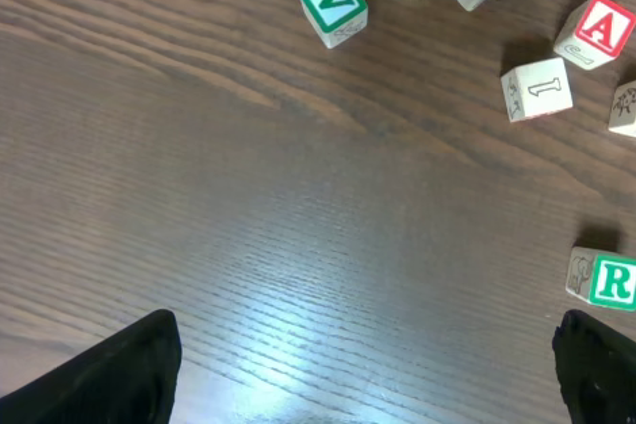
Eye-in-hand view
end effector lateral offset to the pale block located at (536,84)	right by 10.1 cm
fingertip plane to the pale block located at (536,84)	18.3 cm
